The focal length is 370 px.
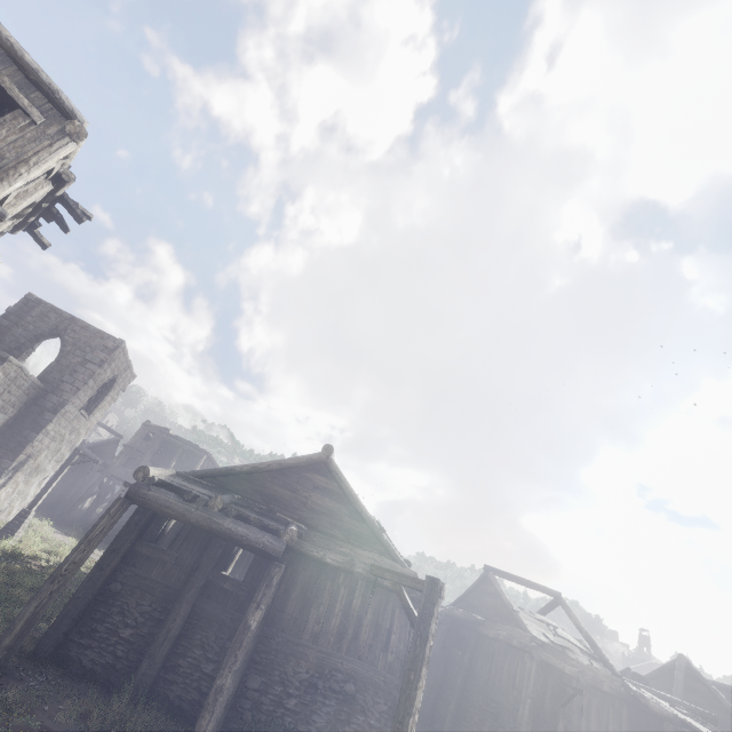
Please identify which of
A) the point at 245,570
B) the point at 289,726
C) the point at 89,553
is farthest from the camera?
the point at 245,570

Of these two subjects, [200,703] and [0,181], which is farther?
[200,703]

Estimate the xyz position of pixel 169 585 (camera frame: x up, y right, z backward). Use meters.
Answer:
(-6.44, -5.77, -10.76)

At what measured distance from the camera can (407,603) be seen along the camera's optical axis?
22.2 ft

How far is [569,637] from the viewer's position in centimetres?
1895

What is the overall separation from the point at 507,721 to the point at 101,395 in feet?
96.0

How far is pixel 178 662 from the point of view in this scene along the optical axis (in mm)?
9977

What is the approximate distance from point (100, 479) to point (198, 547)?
29.1 metres

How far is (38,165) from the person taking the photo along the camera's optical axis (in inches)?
296

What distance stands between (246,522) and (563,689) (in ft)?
48.6

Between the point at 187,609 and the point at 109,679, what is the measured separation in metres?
2.23

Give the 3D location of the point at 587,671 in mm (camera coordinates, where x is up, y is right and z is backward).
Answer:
(-14564, 10535, -17422)

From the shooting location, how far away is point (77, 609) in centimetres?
989

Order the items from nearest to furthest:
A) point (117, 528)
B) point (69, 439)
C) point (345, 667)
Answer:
point (345, 667)
point (69, 439)
point (117, 528)

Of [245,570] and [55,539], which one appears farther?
[55,539]

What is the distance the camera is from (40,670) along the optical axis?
28.7 ft

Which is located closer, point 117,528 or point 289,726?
point 289,726

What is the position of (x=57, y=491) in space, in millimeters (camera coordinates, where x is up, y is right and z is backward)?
(-11185, -27529, -32688)

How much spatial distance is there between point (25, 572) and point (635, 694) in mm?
28160

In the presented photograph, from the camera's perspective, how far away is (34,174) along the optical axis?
7.55m

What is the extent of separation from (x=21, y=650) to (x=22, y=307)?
20.3m

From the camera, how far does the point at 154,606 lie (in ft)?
34.3

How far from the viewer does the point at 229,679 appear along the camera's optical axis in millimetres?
8375
